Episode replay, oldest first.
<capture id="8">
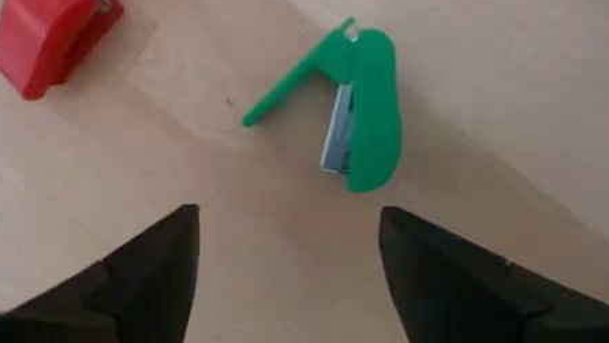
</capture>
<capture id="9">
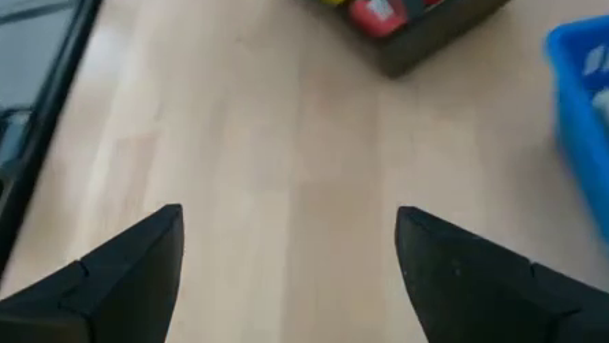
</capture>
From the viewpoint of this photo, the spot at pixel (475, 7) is 233 millimetres away.
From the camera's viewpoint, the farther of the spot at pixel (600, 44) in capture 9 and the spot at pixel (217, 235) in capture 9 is the spot at pixel (217, 235) in capture 9.
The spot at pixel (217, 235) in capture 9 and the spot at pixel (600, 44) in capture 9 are 189 millimetres apart.
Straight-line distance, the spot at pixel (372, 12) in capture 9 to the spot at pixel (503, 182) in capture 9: 128 millimetres.
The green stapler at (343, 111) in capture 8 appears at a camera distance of 112 millimetres.
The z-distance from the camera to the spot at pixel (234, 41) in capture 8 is 117 millimetres.
